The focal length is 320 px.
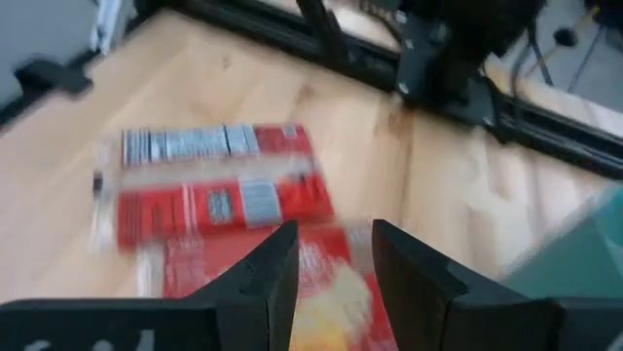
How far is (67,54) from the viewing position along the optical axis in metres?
0.311

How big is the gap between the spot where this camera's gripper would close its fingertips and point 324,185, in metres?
0.177

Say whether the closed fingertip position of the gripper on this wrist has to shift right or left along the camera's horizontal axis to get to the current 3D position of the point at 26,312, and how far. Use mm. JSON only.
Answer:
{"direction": "left", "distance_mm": 41}

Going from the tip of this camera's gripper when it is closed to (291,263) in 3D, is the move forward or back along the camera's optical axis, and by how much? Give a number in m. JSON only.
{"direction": "back", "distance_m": 0.028}

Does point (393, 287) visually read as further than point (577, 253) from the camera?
No

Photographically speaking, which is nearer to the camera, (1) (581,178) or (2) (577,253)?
(2) (577,253)

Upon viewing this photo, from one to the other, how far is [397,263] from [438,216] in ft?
0.797

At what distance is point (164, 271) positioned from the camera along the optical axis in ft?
0.708

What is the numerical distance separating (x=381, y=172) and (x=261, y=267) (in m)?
0.265

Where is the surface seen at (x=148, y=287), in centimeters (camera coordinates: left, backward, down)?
(10.7, -20.8, 7.3)

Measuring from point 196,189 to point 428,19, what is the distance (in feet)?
1.360

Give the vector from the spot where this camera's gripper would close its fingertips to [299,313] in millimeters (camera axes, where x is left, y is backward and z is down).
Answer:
(18, -111, 77)

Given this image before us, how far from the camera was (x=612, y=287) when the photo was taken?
0.505ft

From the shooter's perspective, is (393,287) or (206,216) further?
(206,216)

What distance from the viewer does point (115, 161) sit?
9.88 inches

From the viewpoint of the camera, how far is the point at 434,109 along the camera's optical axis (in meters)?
0.384

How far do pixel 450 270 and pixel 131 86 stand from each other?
0.335 m

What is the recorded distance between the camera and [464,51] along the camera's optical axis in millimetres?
340

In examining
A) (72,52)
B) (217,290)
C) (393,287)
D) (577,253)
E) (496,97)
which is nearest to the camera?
(217,290)

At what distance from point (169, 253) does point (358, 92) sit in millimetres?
282

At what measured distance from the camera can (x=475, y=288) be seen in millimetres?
61

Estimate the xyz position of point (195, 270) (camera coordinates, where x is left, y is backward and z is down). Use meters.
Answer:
(0.080, -0.219, 0.065)

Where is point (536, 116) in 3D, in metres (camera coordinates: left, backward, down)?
(-0.304, -0.417, -0.081)

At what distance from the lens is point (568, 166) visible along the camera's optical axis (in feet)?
1.312

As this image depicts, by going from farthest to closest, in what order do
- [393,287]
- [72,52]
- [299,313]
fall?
[72,52]
[299,313]
[393,287]

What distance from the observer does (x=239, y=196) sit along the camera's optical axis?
0.250 meters

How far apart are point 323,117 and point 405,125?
0.102 meters
